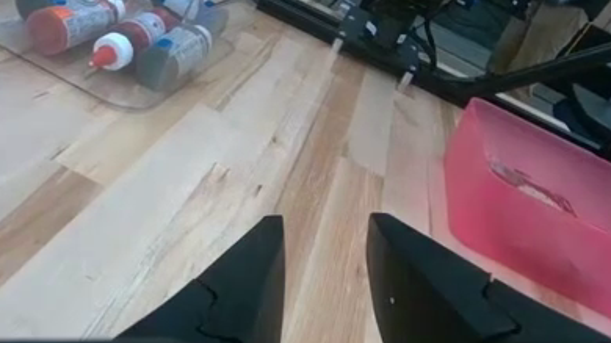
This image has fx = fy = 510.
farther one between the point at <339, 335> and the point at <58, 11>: the point at <58, 11>
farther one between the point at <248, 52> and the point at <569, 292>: the point at <248, 52>
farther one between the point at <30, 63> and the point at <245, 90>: the point at <245, 90>
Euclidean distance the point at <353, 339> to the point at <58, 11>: 30 cm
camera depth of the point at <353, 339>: 29 cm
